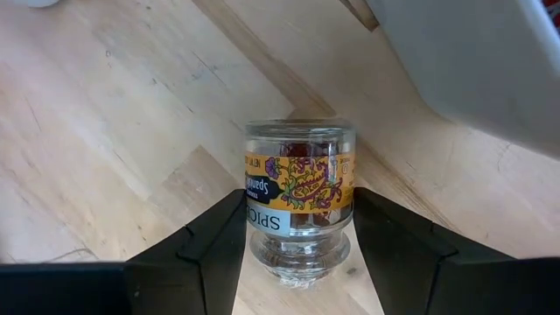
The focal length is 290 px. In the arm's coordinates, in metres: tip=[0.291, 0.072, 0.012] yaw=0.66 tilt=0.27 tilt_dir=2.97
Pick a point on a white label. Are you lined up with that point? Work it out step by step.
White label: at (269, 219)
Going straight down, the gripper lands at: (305, 203)
Offset right in the picture ≈ -0.010 m
Offset up in the picture ≈ 0.000 m
Picture right, in the arm's axes = (cos(yaw), sin(yaw)) = (cos(0.66), sin(0.66)) = (0.790, 0.613)
Picture up, in the arm's axes = (-sin(yaw), cos(yaw)) = (-0.613, 0.790)
Move = offset right * picture right + offset up * picture up = -0.010 * (0.790, 0.613) + 0.000 * (-0.613, 0.790) = (-0.008, -0.006) m
Target = tip + move = (0.291, 0.072) + (-0.008, -0.006) = (0.283, 0.066) m
Length of the move = sqrt((-0.008)^2 + (-0.006)^2) = 0.010 m
Lined up (within 0.02 m)? 0.010 < 0.02, so yes
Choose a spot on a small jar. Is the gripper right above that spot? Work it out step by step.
Small jar: at (300, 150)
Going straight down, the gripper lands at: (305, 203)
Offset right in the picture ≈ -0.001 m
Offset up in the picture ≈ 0.023 m
Picture right, in the arm's axes = (cos(yaw), sin(yaw)) = (cos(0.66), sin(0.66)) = (0.790, 0.613)
Picture up, in the arm's axes = (-sin(yaw), cos(yaw)) = (-0.613, 0.790)
Move = offset right * picture right + offset up * picture up = -0.001 * (0.790, 0.613) + 0.023 * (-0.613, 0.790) = (-0.015, 0.018) m
Target = tip + move = (0.291, 0.072) + (-0.015, 0.018) = (0.276, 0.090) m
Length of the move = sqrt((-0.015)^2 + 0.018^2) = 0.023 m
Lined up (within 0.02 m)? 0.023 >= 0.02, so no
